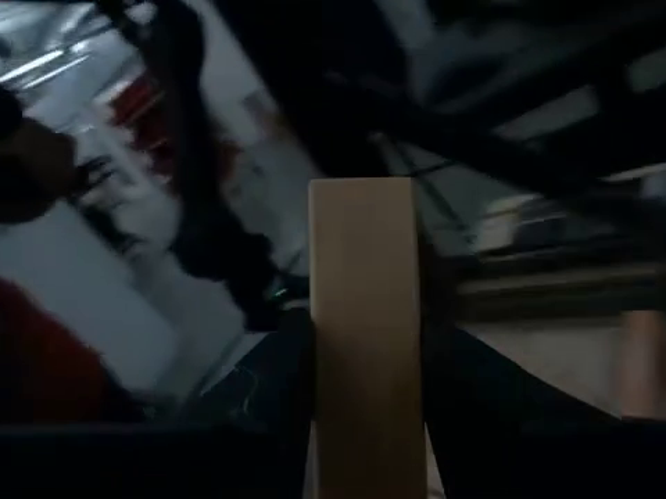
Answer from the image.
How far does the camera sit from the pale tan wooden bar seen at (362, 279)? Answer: 9.7 cm
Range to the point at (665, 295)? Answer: 30.8 cm
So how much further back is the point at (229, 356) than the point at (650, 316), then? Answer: 195.5 cm
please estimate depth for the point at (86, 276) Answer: 233.5 cm
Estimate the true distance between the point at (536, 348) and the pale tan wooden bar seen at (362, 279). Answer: 29.0 cm
